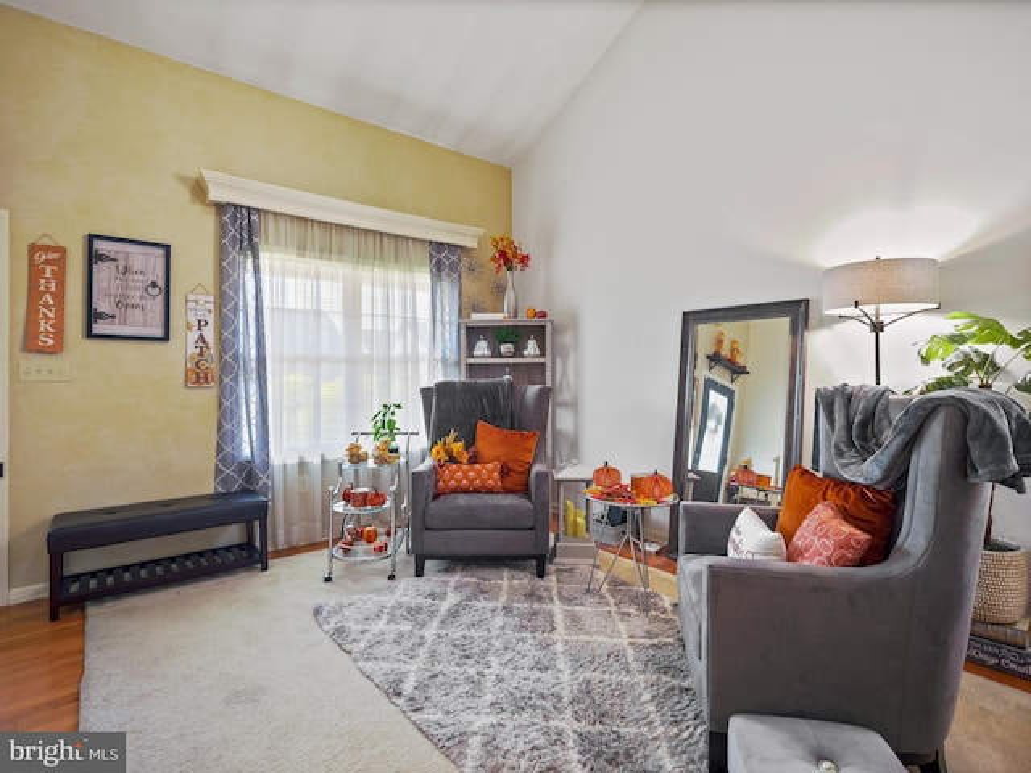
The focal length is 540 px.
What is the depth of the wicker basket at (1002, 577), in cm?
209.4
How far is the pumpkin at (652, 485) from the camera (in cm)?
259.2
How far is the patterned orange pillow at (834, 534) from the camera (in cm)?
162.0
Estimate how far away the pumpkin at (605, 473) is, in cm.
272.5
